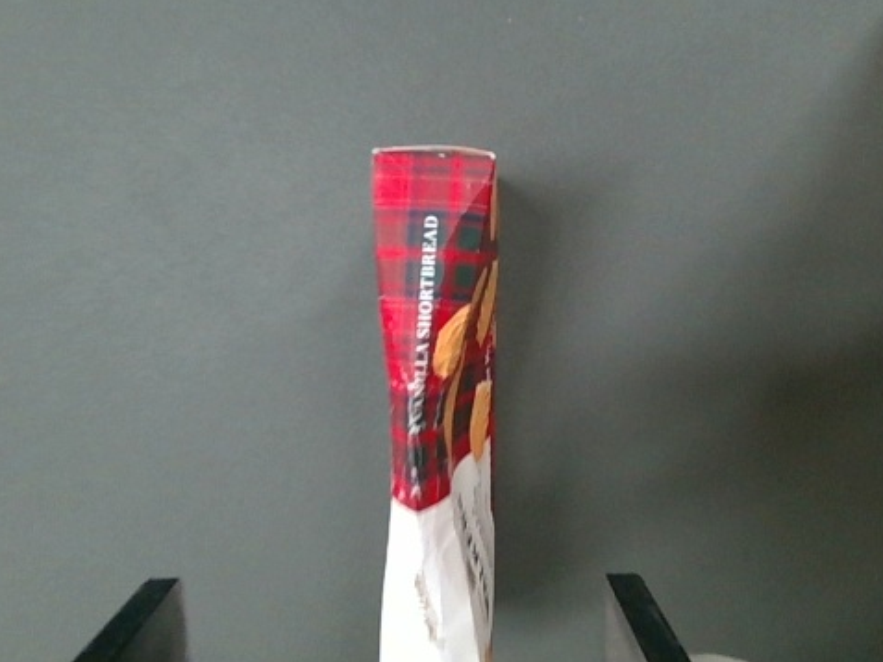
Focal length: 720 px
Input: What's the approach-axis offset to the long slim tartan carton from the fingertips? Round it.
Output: ~8 centimeters
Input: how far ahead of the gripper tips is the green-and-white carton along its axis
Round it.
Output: no green-and-white carton in view
